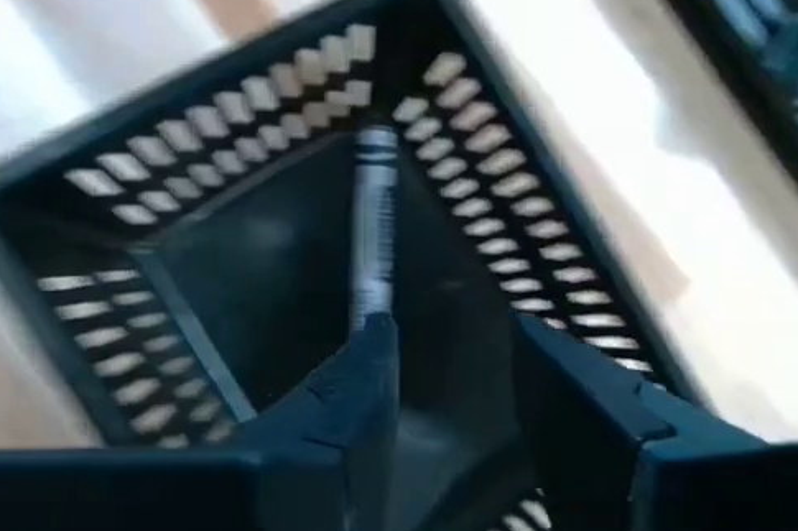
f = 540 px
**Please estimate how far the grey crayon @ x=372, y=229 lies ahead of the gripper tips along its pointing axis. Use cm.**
about 5.5 centimetres

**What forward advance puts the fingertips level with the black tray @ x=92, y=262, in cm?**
about 2.2 centimetres

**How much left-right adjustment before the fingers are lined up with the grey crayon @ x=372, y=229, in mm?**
left: 22 millimetres

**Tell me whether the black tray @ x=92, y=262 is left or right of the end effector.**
left

